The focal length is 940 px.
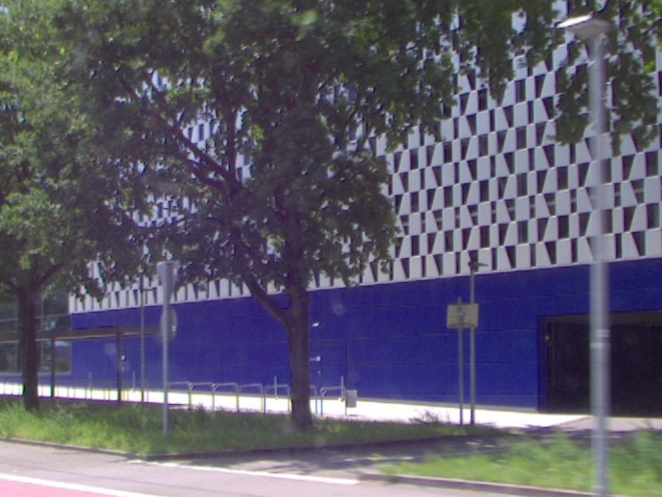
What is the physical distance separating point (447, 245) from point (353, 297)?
632cm

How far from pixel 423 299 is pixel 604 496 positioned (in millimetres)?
25004

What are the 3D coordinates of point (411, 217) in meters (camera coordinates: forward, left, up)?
(34.84, -2.86, 1.04)

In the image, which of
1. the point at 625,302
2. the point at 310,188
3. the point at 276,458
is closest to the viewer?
the point at 276,458

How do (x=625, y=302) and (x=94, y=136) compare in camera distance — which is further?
(x=625, y=302)

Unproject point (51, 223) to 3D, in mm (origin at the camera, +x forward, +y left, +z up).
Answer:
(19367, 5851, 515)

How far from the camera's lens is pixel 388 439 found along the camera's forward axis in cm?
1845

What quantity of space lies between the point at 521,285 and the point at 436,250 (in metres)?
3.56

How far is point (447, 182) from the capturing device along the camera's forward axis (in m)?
34.1

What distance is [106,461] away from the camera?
14155 mm

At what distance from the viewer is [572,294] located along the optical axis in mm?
30710

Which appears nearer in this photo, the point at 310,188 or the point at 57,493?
the point at 57,493

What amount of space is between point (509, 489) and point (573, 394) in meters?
31.6

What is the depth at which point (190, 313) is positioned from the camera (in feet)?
139

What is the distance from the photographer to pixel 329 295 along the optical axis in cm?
3719

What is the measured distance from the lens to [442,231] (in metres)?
34.0

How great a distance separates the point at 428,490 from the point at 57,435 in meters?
9.13

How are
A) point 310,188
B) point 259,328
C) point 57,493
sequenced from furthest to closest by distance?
point 259,328
point 310,188
point 57,493

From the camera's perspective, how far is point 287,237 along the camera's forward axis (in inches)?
777

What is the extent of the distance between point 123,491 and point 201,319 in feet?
102

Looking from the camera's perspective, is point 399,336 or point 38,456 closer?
point 38,456

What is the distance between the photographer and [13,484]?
11.6 m

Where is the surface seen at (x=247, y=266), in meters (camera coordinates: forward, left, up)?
(22.73, 2.05, -0.43)
